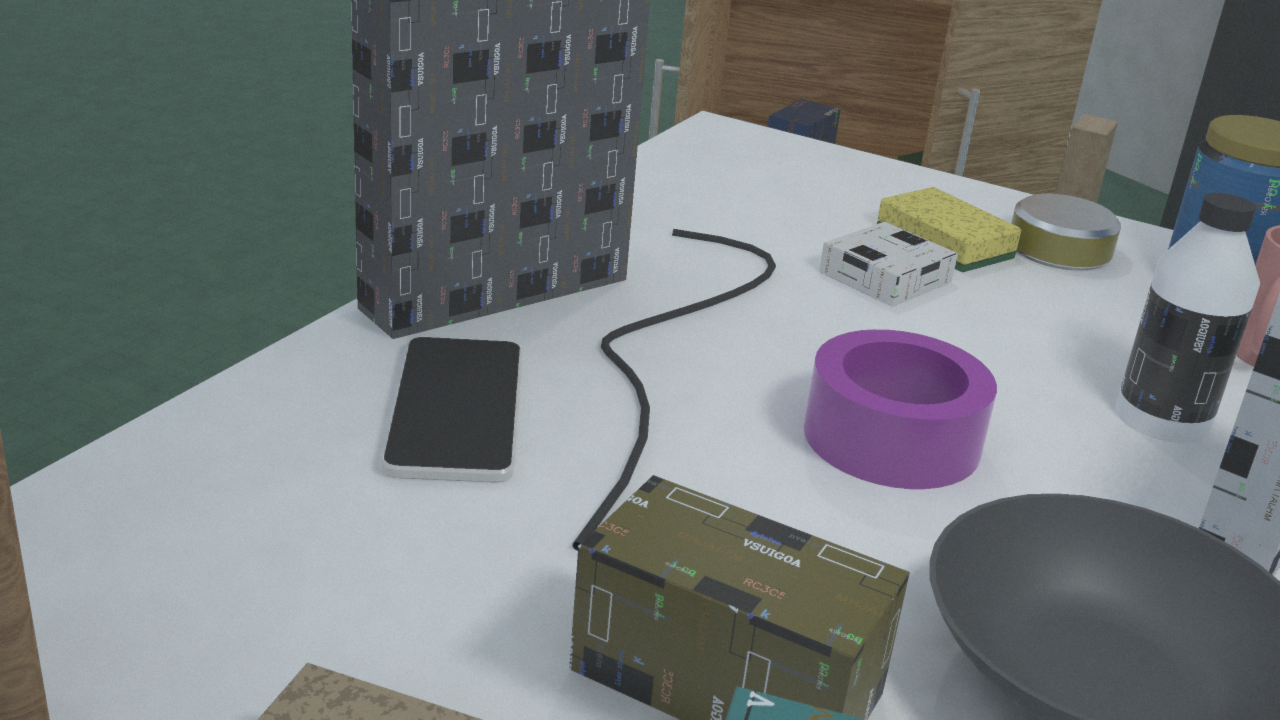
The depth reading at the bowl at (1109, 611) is 70 cm.
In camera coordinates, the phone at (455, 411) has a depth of 81 cm.
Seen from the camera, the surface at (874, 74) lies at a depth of 222 cm.
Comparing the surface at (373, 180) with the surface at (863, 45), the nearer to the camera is the surface at (373, 180).
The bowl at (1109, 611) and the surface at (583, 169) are 45 cm apart.
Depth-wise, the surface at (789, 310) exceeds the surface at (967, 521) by 29 cm.
